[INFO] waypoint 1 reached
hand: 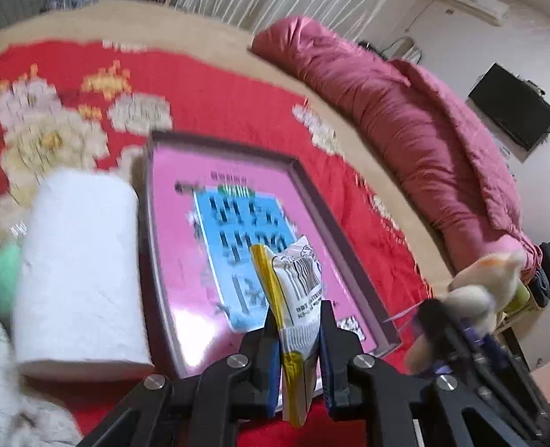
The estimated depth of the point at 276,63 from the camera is 97 cm.
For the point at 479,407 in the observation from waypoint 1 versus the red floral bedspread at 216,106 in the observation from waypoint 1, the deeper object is the red floral bedspread at 216,106 in the observation from waypoint 1.
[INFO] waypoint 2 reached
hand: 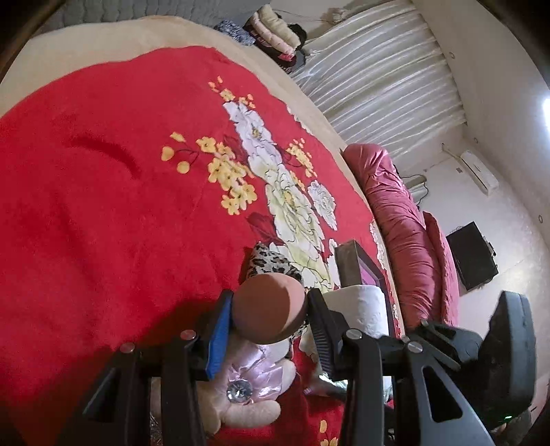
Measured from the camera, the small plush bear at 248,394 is 10 cm away.
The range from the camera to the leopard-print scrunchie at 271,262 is 18 cm.
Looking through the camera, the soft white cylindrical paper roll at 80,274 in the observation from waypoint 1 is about 11 cm away.
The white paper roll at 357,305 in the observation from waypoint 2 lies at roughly 20 cm from the camera.
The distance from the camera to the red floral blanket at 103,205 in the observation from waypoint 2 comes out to 10 cm.
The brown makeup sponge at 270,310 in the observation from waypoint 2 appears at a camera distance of 10 cm.
